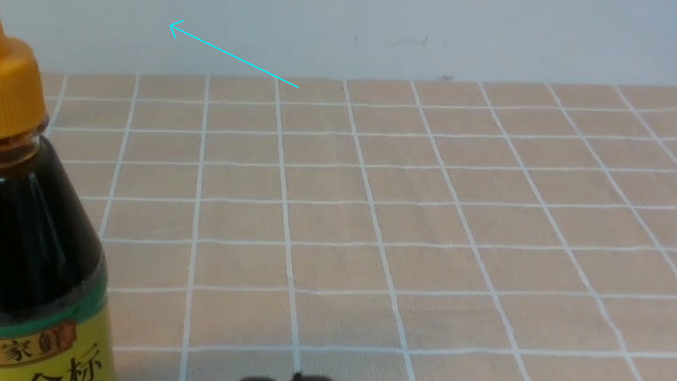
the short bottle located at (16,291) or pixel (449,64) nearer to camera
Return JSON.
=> {"estimate": "short bottle located at (16,291)"}
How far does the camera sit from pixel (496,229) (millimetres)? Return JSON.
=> {"estimate_mm": 453}
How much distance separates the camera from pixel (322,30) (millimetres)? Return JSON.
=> {"estimate_mm": 582}
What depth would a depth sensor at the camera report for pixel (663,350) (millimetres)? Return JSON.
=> {"estimate_mm": 381}
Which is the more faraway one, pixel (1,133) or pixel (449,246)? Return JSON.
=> {"estimate": "pixel (449,246)"}
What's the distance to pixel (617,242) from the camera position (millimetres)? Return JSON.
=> {"estimate_mm": 452}
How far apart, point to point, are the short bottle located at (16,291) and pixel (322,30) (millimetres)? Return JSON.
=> {"estimate_mm": 389}
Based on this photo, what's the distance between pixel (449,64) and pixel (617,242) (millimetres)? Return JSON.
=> {"estimate_mm": 205}
